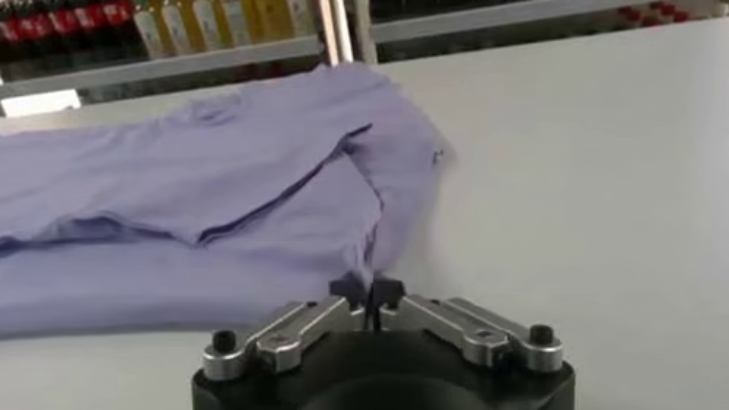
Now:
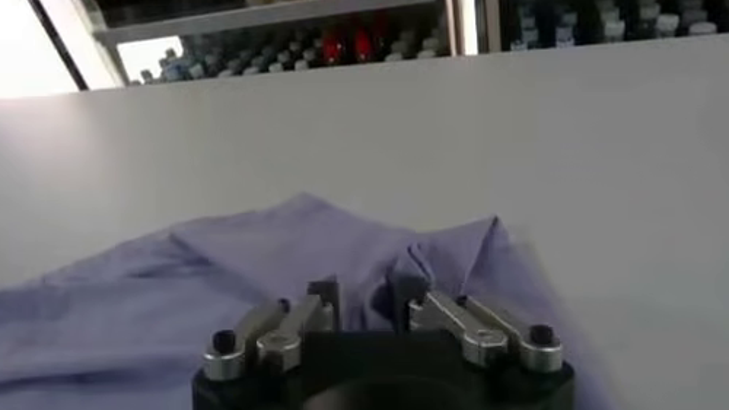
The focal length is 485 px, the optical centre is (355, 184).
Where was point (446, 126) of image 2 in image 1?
[320, 108]
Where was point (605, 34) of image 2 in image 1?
hidden
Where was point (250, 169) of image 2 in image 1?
[168, 147]
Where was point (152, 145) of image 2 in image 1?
[77, 143]
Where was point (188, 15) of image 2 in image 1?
[88, 69]
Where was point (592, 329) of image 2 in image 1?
[404, 188]
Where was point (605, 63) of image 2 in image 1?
[430, 67]
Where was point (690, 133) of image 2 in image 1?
[474, 97]
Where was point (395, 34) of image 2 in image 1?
hidden
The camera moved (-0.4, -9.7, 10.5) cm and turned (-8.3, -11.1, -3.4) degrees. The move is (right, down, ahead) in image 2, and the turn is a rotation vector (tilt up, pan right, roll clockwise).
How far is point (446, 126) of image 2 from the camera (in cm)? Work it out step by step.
Match in image 1: (320, 108)
Lens distortion: small
With the camera's turn undone = (320, 108) rotated by (8.3, 11.1, 3.4) degrees = (422, 34)
Disparity in y = 34 − 126 = -92 px
Pixels from centre = 34 − 184 = -150 px
Depth = (focal length × move down − pixels from centre × move ahead) ÷ disparity = (485 × (-9.7) − (-150) × 10.5) ÷ (-92) = (-4704.5 − (-1575)) ÷ (-92) = -3129.5 ÷ (-92) = 34.0 cm
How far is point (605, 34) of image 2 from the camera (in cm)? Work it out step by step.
Match in image 1: hidden, so can't triangulate
Depth by eye ≈ 85.5 cm
